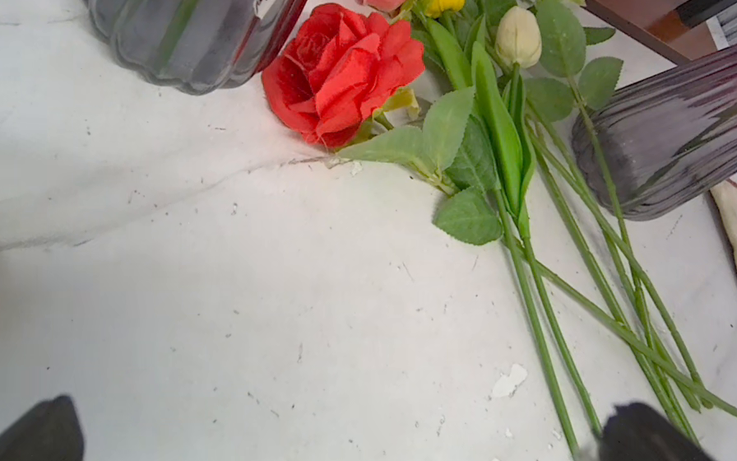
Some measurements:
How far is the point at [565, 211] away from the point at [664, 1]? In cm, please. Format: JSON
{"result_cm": 44.6}
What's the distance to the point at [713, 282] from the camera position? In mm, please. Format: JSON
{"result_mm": 534}
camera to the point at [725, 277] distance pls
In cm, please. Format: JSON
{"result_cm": 55.1}
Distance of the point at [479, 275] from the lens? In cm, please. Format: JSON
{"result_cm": 35.3}
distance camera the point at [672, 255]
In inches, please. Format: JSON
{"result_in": 20.0}
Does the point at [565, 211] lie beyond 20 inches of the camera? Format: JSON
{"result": false}
